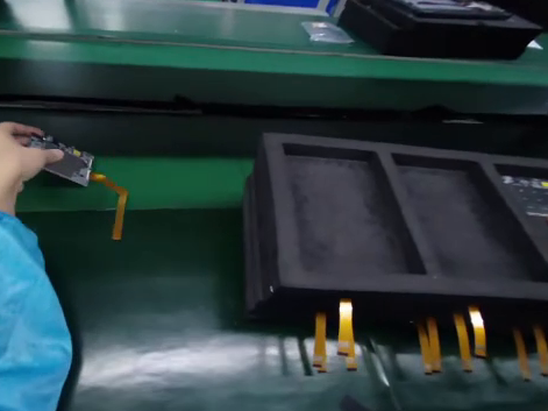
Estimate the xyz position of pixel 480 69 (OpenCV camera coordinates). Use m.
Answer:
(0.488, -0.435, 1.040)

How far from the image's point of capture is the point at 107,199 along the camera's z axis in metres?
0.458

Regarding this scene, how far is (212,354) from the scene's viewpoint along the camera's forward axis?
34.8cm

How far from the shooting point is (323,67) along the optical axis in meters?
0.847

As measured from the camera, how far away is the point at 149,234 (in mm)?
423

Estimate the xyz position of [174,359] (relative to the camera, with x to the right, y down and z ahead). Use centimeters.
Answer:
(-10.0, 20.6, 33.3)

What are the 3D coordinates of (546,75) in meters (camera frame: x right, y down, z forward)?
(0.703, -0.449, 1.161)

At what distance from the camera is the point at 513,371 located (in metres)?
0.442

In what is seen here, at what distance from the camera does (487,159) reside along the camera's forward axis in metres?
0.437

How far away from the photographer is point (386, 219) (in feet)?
1.196

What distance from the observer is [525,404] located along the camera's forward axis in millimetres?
416

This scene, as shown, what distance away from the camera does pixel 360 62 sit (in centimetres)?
91.2
